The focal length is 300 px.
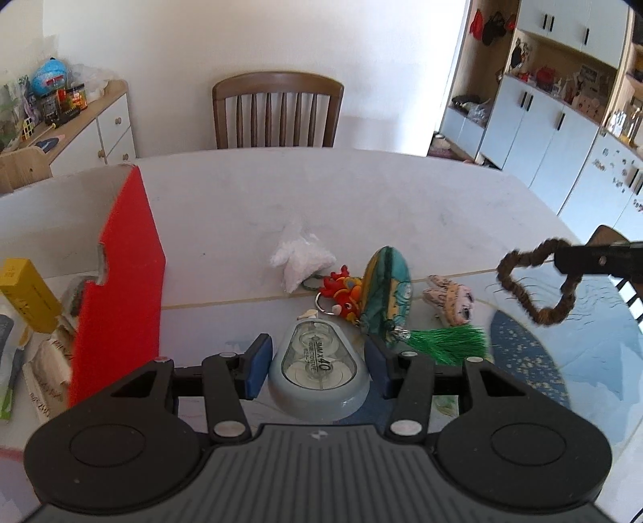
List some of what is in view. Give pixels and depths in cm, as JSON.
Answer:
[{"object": "teal oval pouch", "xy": [385, 297], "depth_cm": 21.0}, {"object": "pink bunny toy", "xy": [451, 297], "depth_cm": 24.4}, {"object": "crumpled white bag", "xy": [299, 261], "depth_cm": 25.6}, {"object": "blue mat", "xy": [543, 361], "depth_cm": 23.5}, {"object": "white table", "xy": [361, 193], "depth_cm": 39.3}, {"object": "red box", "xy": [124, 290], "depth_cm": 15.7}]

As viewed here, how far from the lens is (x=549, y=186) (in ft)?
5.354

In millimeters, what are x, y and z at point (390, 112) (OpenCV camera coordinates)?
(300, -654, 1122)

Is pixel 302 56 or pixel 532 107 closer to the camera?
pixel 302 56

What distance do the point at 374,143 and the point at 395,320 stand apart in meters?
1.175

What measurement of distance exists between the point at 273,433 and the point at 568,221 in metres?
2.297

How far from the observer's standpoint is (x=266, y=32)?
77.8cm

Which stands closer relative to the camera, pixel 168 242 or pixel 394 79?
pixel 168 242

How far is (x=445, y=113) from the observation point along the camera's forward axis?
256.9 centimetres

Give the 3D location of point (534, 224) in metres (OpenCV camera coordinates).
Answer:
(0.373, -0.076, 0.420)

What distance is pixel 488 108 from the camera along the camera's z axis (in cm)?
207.9

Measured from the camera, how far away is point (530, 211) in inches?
17.80

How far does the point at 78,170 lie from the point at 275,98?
2.266 feet

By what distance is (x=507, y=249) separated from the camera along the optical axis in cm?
35.4

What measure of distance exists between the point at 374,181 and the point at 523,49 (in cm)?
257.2

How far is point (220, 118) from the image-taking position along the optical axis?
0.870 meters

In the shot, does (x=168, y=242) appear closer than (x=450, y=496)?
No

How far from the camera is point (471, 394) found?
0.234 feet
